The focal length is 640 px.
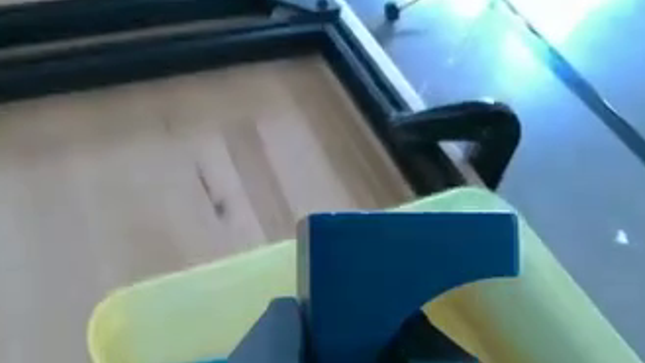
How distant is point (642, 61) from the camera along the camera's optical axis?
2238mm

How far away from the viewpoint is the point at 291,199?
360mm

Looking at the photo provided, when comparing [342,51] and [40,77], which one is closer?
[40,77]

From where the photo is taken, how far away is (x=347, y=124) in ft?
1.35

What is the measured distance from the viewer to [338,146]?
1.306 ft

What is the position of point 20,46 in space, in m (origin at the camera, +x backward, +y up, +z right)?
(-0.401, 0.088, -0.196)

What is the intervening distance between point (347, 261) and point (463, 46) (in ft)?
6.94

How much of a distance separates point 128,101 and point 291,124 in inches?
4.07

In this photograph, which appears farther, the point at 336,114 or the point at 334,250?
the point at 336,114

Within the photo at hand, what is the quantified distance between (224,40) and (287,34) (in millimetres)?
44

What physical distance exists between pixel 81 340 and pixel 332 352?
0.758 feet

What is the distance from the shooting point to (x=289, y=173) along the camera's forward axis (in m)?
0.37

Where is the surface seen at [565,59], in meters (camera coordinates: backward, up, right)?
(-2.152, 0.392, 0.783)

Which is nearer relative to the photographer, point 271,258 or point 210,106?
point 271,258

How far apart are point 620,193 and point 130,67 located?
1629 mm

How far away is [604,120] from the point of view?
1.96 m

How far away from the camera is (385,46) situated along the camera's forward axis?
2014mm

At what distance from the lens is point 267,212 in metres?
0.35

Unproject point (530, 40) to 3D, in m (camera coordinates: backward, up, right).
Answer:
(-2.209, 0.469, 0.687)

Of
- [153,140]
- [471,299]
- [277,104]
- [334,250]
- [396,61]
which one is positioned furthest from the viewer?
[396,61]

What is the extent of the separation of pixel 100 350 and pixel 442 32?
2.05 meters

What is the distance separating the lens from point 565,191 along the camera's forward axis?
1714 millimetres

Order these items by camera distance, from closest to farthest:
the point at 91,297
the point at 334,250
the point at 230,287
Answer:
the point at 334,250 → the point at 230,287 → the point at 91,297
